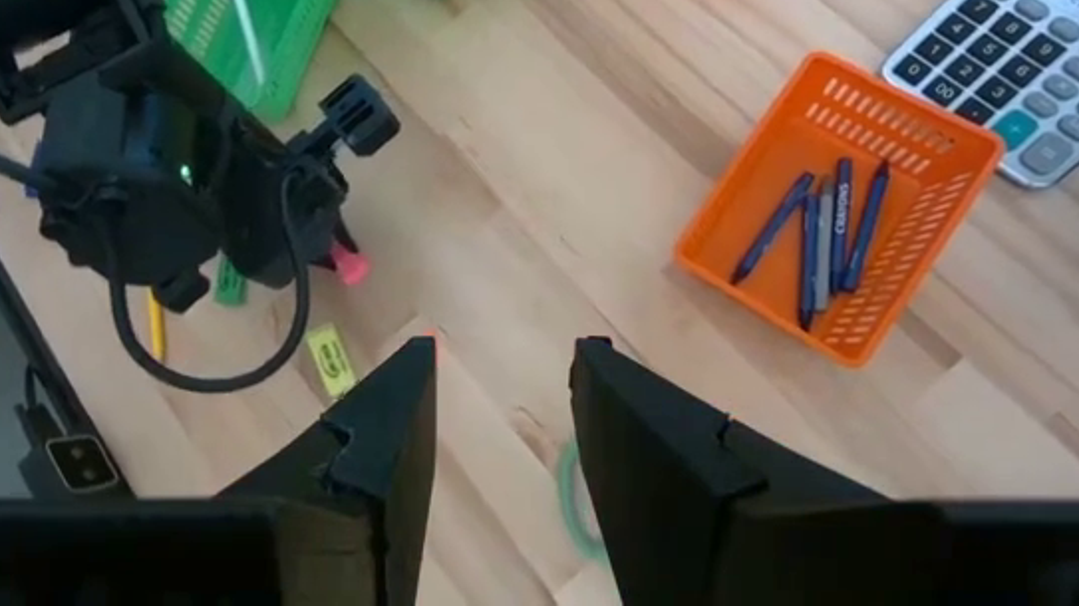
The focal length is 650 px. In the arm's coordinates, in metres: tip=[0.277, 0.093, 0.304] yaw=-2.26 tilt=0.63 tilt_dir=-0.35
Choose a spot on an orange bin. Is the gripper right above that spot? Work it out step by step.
Orange bin: pixel (841, 116)
Where the gripper would land: (585, 395)
Offset right in the picture ~ 0.165 m
Offset up in the picture ~ 0.170 m
Picture right, in the arm's axes = (cos(yaw), sin(yaw)) = (cos(-2.26), sin(-2.26)) = (-0.636, -0.772)
Picture up, in the arm's axes = (-sin(yaw), cos(yaw)) = (0.772, -0.636)
Move = offset right * picture right + offset up * picture up = 0.165 * (-0.636, -0.772) + 0.170 * (0.772, -0.636) = (0.026, -0.236) m
Target = tip + move = (0.277, 0.093) + (0.026, -0.236) = (0.303, -0.143) m
Distance to move = sqrt(0.026**2 + (-0.236)**2) = 0.237 m
Lined up (within 0.02 m)? 0.237 >= 0.02, so no
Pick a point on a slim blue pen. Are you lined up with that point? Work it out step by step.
Slim blue pen: pixel (801, 185)
Where the gripper would land: (585, 395)
Offset right in the picture ~ 0.141 m
Offset up in the picture ~ 0.129 m
Picture right, in the arm's axes = (cos(yaw), sin(yaw)) = (cos(-2.26), sin(-2.26)) = (-0.636, -0.772)
Picture up, in the arm's axes = (-sin(yaw), cos(yaw)) = (0.772, -0.636)
Move = offset right * picture right + offset up * picture up = 0.141 * (-0.636, -0.772) + 0.129 * (0.772, -0.636) = (0.010, -0.191) m
Target = tip + move = (0.277, 0.093) + (0.010, -0.191) = (0.287, -0.098) m
Distance to move = sqrt(0.010**2 + (-0.191)**2) = 0.191 m
Lined up (within 0.02 m)? 0.191 >= 0.02, so no
